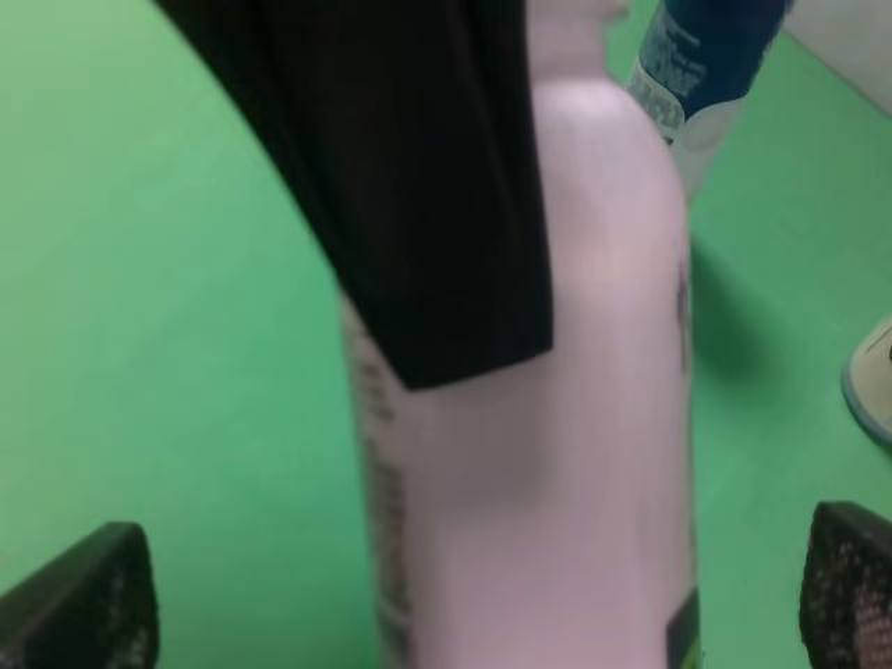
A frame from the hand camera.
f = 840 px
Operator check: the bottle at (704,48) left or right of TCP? right
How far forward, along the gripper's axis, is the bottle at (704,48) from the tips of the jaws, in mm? about 208 mm
